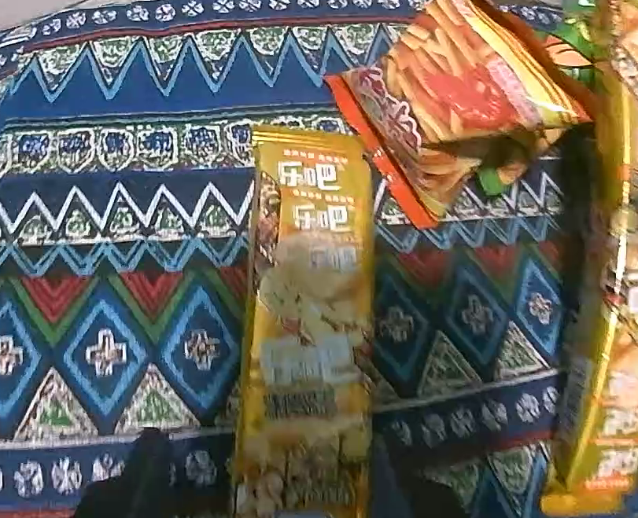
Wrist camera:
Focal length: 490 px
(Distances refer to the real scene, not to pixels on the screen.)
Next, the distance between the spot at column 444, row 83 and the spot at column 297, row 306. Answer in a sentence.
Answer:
They're about 9.2 cm apart.
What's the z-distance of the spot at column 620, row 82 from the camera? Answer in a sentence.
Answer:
It's about 14.9 cm away.
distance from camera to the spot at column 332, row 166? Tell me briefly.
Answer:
Close to 16.7 cm.
